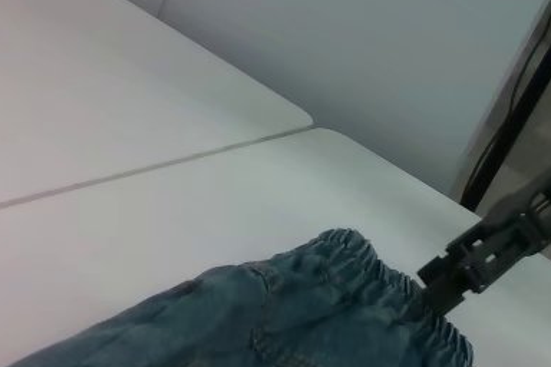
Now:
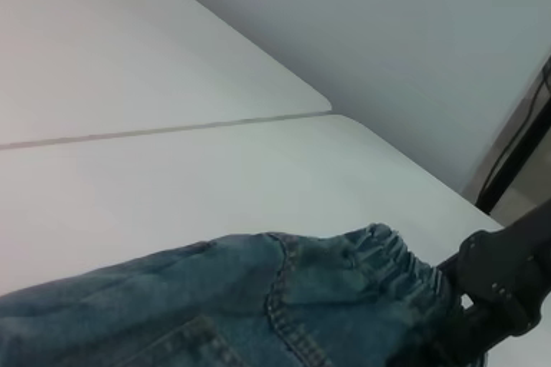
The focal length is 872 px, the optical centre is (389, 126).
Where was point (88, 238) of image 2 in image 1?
[84, 290]
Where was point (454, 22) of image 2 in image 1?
[424, 27]
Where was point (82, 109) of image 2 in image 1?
[67, 157]
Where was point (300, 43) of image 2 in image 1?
[277, 60]
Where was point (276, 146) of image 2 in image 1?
[260, 170]
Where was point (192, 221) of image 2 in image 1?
[184, 259]
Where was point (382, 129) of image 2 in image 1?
[365, 137]
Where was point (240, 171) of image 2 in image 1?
[227, 200]
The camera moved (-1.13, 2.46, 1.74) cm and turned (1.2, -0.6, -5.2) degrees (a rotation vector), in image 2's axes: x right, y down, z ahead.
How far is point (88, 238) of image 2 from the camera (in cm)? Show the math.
In image 1: (84, 290)
Lens distortion: small
Without the rotation = (84, 290) rotated by (-1.2, 0.6, 5.2) degrees = (79, 280)
Disparity in y = 280 - 238 = 42 px
Pixels from centre = 280 - 126 = 154 px
Depth = (focal length · move down - pixels from centre · move ahead) / disparity = (872 · 2.46 - 154 · 1.74) / 42 = (2145.12 - 267.96) / 42 = 1877.16 / 42 = 44.7 cm
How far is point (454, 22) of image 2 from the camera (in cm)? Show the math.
In image 1: (424, 27)
Lens distortion: small
Without the rotation = (424, 27) rotated by (-1.2, 0.6, 5.2) degrees = (441, 49)
Disparity in y = 49 - 22 = 27 px
Pixels from centre = 49 - 126 = -77 px
Depth = (focal length · move down - pixels from centre · move ahead) / disparity = (872 · 2.46 - (-77) · 1.74) / 27 = (2145.12 - (-133.98)) / 27 = 2279.1 / 27 = 84.4 cm
